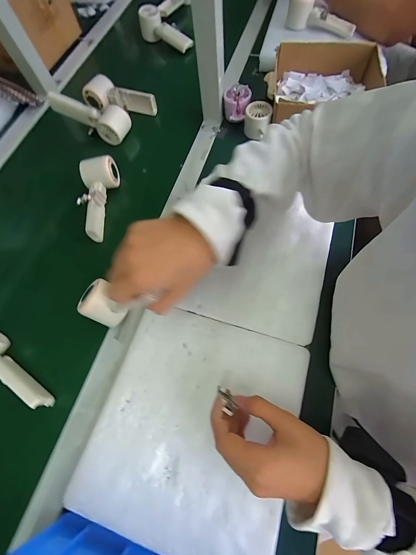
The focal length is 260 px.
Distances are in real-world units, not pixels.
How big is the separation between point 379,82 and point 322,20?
22.3cm

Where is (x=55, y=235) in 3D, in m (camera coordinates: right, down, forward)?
(-0.443, -0.118, 0.757)

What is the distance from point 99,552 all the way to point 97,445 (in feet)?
0.333

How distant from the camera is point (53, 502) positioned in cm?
31.1

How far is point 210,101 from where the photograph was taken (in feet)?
1.753

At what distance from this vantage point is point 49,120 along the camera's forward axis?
66.6 cm

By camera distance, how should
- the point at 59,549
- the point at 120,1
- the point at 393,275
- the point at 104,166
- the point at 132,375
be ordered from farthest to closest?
the point at 120,1 > the point at 104,166 > the point at 132,375 > the point at 59,549 > the point at 393,275

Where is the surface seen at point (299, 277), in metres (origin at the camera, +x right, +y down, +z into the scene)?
(0.145, 0.001, 0.404)

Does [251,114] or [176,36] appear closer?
[251,114]

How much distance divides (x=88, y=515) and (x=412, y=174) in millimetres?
494

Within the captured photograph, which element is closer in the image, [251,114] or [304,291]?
[304,291]

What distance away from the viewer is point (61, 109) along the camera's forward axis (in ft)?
1.794

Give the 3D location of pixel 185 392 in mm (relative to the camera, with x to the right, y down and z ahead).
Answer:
(-31, 157, 346)

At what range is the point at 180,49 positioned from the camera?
0.677 m

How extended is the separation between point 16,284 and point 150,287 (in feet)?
2.209

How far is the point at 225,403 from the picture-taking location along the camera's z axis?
287 mm

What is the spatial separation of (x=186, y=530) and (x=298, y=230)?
17.02 inches

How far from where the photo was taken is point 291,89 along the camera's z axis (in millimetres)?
548

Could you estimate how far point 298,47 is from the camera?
551mm

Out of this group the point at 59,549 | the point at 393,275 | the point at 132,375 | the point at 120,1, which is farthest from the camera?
the point at 120,1

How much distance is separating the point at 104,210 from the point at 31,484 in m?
0.492

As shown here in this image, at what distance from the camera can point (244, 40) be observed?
0.855 meters

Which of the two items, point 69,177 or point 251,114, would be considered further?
point 69,177
